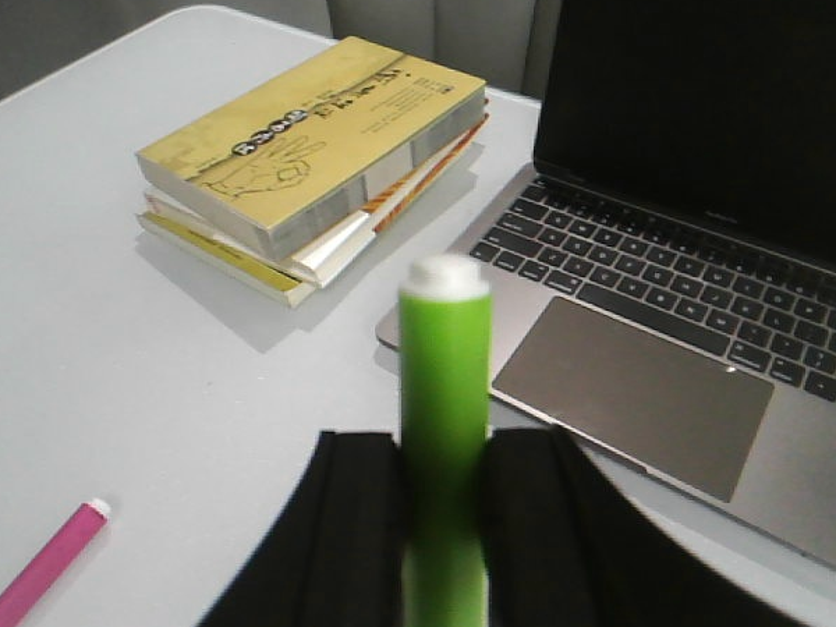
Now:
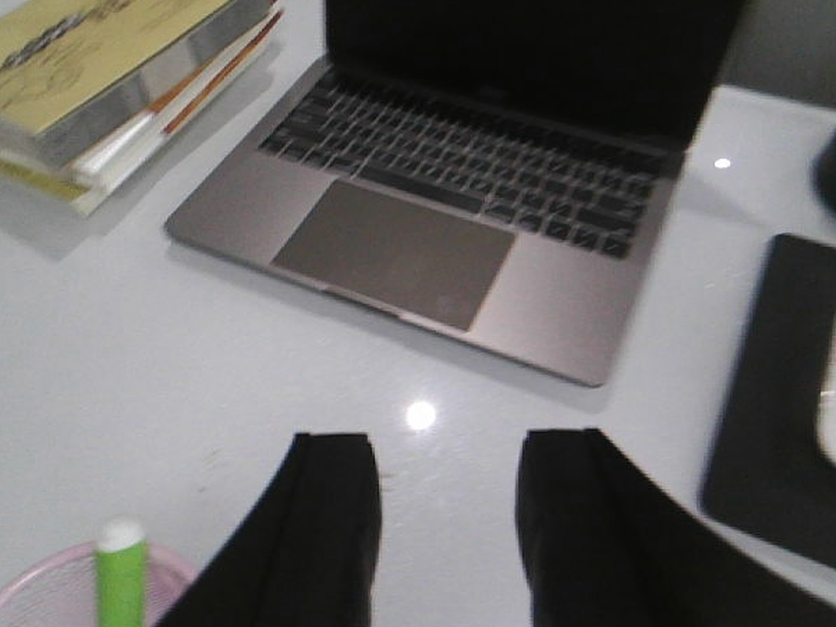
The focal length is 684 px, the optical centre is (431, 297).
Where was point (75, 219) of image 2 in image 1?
[283, 309]
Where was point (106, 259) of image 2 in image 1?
[312, 361]
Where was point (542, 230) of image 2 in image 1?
[802, 385]
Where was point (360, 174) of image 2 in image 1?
[581, 294]
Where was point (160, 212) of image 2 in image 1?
[368, 311]
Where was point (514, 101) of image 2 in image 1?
[749, 228]
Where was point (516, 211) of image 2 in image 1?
[768, 357]
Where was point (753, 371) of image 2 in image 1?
out of view
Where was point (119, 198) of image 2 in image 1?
[326, 292]
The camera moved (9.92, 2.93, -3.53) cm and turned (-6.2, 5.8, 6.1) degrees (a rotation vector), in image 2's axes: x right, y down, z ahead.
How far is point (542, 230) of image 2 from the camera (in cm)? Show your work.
In image 1: (802, 385)
Lens distortion: small
Corrected for the turn = (802, 385) rotated by (6.2, -5.8, -6.1) degrees = (718, 274)
Shift in x = 718 - 542 = 176 px
Pixels from centre = 718 - 431 = 287 px
Depth = (focal length · move right - pixels from centre · move ahead) / shift = (684 · 9.92 - 287 · (-3.53)) / 176 = (6785.28 - (-1013.11)) / 176 = 7798.39 / 176 = 44.3 cm
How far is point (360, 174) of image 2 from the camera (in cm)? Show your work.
In image 1: (581, 294)
Lens distortion: small
Corrected for the turn = (581, 294) rotated by (6.2, -5.8, -6.1) degrees = (506, 208)
Shift in x = 506 - 360 = 146 px
Pixels from centre = 506 - 431 = 75 px
Depth = (focal length · move right - pixels from centre · move ahead) / shift = (684 · 9.92 - 75 · (-3.53)) / 146 = (6785.28 - (-264.75)) / 146 = 7050.03 / 146 = 48.3 cm
